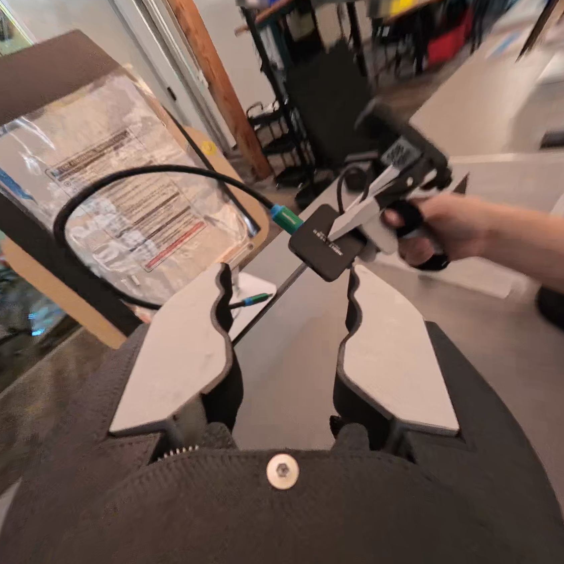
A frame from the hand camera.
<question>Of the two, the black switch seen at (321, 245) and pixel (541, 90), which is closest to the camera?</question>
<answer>The black switch seen at (321, 245).</answer>
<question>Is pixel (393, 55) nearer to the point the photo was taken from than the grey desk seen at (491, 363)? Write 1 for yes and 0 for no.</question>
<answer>0</answer>
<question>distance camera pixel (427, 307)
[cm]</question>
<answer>~42.0 cm.</answer>
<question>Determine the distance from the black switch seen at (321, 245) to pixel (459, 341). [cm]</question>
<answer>~26.0 cm.</answer>
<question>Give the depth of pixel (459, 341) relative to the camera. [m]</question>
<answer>~0.363 m.</answer>
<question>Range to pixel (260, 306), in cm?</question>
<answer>~57.5 cm.</answer>
